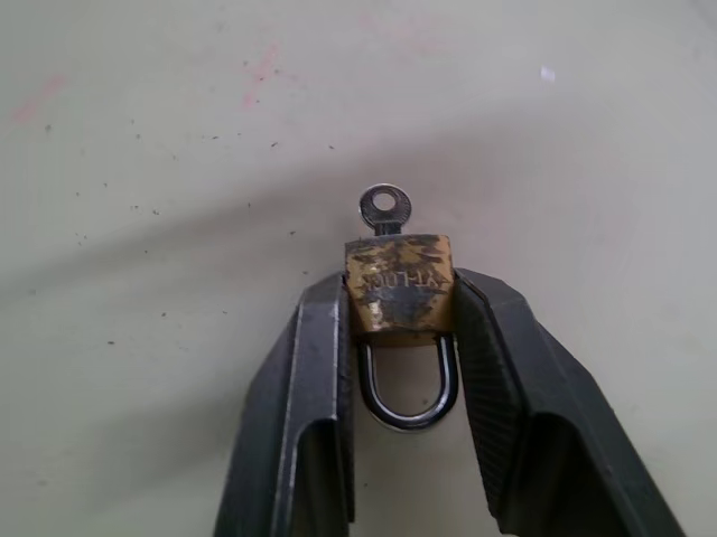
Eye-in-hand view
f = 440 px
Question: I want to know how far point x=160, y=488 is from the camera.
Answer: It's roughly 9.2cm from the lens.

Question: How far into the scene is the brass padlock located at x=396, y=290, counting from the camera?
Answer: About 9.1cm.

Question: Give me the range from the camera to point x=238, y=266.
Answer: 11.0cm from the camera.

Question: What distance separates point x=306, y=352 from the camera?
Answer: 6.8cm from the camera.

